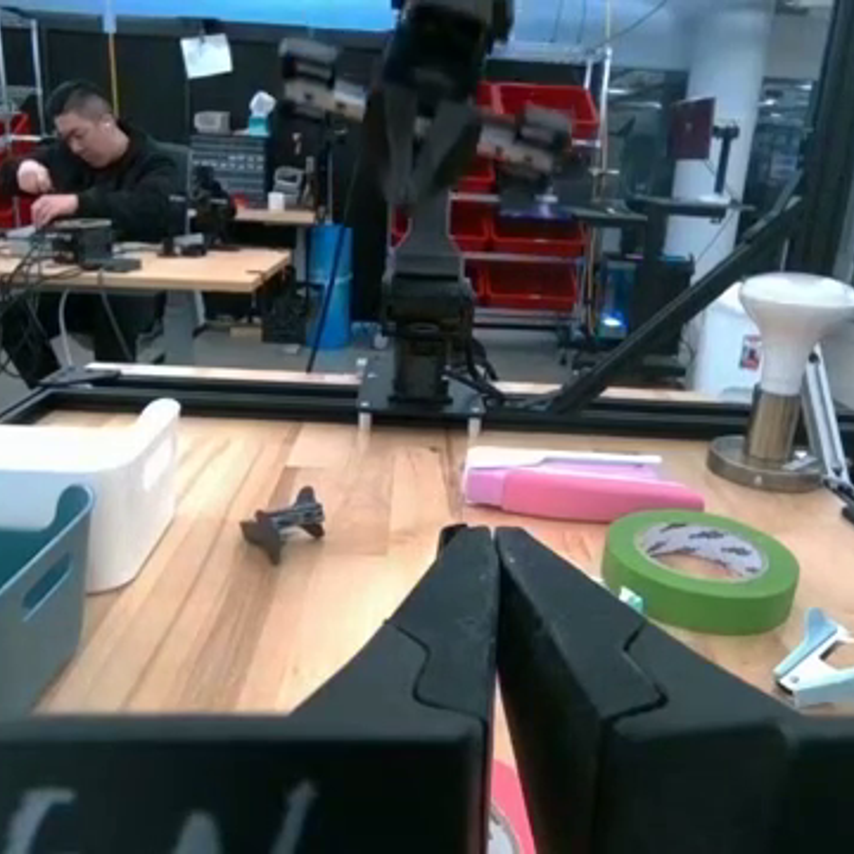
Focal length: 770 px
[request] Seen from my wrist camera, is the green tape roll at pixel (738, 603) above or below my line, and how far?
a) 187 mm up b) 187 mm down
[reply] b)
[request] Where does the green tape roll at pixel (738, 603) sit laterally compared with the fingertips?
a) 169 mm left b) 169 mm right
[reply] b)
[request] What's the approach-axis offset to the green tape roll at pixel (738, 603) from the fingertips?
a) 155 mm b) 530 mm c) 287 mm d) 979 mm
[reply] c)
